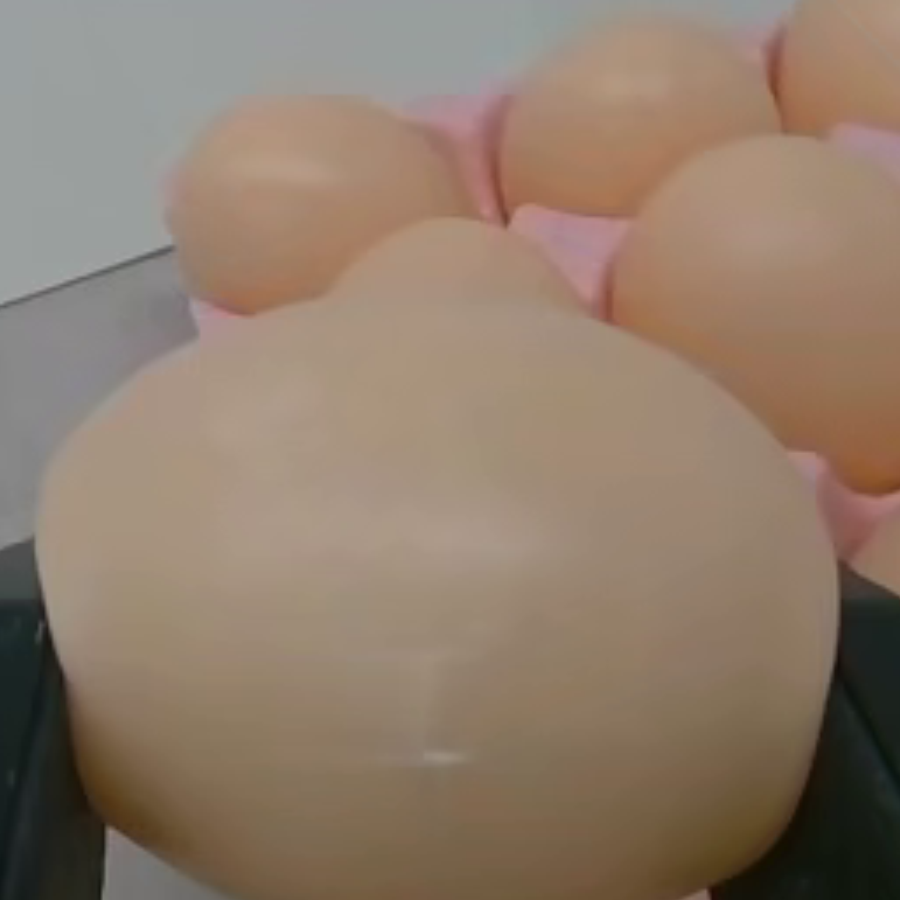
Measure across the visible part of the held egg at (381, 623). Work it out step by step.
True span: about 4.2 cm
Edge pixels: (50, 623), (835, 623)
Apparent span = 835 - 50 = 785 px
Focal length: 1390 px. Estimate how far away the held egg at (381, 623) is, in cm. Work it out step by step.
Depth = focal length * true span / apparent span = 1390 * 4.2 / 785 = 7.4 cm
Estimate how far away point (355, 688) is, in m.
0.07
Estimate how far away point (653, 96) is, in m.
0.17
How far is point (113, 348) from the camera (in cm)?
21.8
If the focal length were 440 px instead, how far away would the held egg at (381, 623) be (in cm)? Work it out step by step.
Depth = focal length * true span / apparent span = 440 * 4.2 / 785 = 2.4 cm
